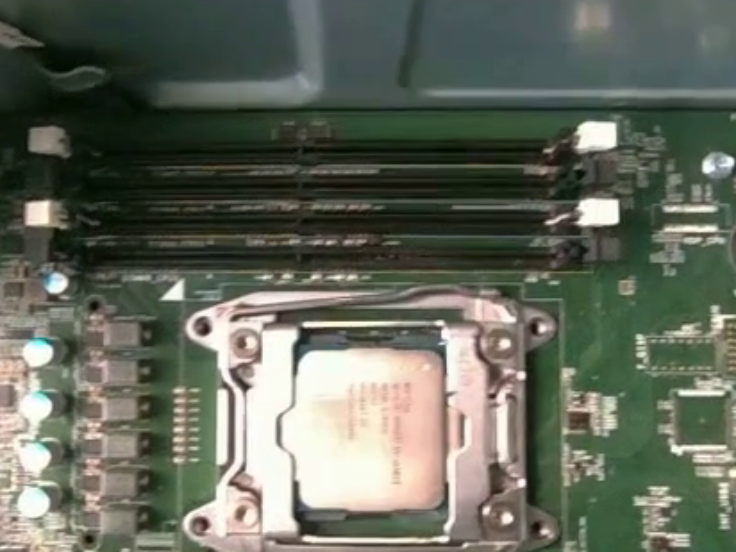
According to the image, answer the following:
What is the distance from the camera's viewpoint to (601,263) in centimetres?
19.3

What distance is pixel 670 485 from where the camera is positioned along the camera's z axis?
0.649ft

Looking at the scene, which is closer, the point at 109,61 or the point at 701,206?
the point at 109,61

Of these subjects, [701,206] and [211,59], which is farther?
[701,206]

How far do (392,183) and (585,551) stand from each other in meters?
0.115

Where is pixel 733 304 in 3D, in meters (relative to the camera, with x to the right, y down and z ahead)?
(0.103, 0.008, 0.205)

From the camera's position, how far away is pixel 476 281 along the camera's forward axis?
203 mm

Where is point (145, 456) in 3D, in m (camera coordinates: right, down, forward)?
(-0.062, 0.051, 0.193)

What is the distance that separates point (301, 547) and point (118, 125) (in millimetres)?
131

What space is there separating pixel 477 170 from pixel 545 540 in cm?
10.4

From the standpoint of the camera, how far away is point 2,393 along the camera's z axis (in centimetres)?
19.3

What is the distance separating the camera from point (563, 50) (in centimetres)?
17.9

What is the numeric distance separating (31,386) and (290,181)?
0.094 m

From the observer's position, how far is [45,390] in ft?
0.621

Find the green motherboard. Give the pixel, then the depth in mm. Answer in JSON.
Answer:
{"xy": [699, 336], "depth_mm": 204}

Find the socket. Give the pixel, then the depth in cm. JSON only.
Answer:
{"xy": [368, 426], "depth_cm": 18.9}

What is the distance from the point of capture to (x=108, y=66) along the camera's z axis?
0.187 metres

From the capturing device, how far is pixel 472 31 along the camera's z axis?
168mm
